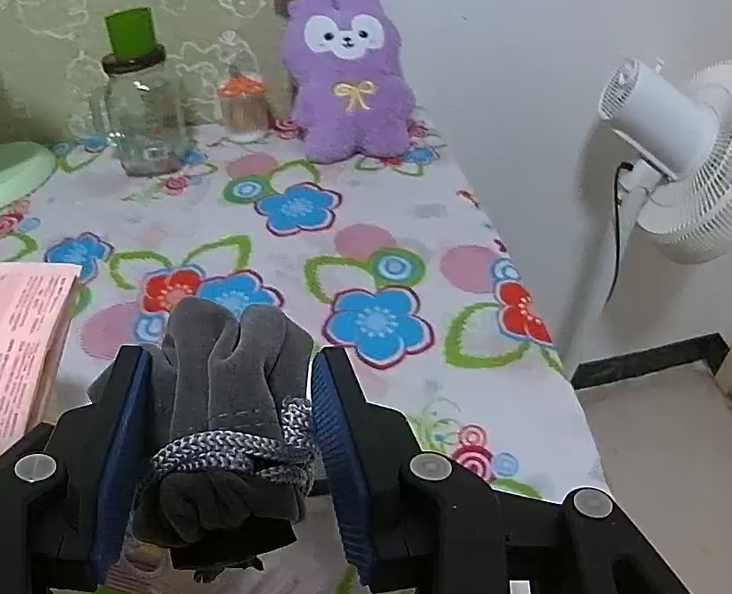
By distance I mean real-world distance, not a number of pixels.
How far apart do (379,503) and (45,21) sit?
0.739 meters

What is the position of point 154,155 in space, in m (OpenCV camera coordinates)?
(-0.231, -0.156, 0.560)

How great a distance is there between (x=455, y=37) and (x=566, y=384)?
510mm

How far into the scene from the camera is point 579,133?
803 mm

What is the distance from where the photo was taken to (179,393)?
10.7 cm

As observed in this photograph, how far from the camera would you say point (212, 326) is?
0.119 meters

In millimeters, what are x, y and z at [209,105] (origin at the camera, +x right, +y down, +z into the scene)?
(-205, -256, 683)

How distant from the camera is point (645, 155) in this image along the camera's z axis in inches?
25.81

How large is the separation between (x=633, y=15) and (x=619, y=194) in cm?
27.8

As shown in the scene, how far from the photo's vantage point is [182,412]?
0.340ft

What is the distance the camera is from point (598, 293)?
0.833 metres

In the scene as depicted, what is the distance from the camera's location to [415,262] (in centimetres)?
46.5

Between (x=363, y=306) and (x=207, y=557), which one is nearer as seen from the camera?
(x=207, y=557)

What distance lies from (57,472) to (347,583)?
23.2 centimetres

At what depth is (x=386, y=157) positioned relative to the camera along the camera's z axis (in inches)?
23.87

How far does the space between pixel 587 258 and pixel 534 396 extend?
69.6 cm

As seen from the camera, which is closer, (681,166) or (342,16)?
(342,16)

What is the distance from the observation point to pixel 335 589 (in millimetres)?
261

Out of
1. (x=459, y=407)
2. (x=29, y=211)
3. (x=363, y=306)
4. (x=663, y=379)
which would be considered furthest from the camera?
(x=663, y=379)

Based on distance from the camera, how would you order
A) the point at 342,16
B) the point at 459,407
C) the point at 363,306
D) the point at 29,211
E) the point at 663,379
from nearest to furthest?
the point at 459,407 → the point at 363,306 → the point at 29,211 → the point at 342,16 → the point at 663,379

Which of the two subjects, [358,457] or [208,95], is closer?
[358,457]

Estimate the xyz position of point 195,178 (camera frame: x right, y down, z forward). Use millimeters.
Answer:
(-187, -131, 577)

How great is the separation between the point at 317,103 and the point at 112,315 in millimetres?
320
